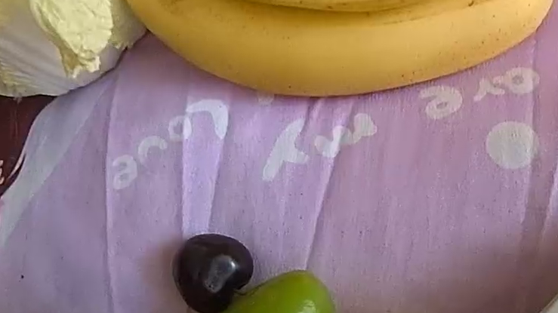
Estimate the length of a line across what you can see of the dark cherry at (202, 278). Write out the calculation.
Real span: about 2.8 cm
Edge pixels: (184, 300), (235, 240)
Span in the image = sqrt((235 - 184)^2 + (300 - 240)^2) = 79 px
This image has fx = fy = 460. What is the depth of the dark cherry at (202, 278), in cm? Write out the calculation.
Depth = focal length * real span / span in the image = 460 * 2.8 / 79 = 16.3 cm
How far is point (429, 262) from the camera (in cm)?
14.7
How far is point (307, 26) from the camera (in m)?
0.153
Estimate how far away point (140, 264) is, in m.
0.173
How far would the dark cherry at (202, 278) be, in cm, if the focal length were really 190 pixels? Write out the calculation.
Depth = focal length * real span / span in the image = 190 * 2.8 / 79 = 6.7 cm
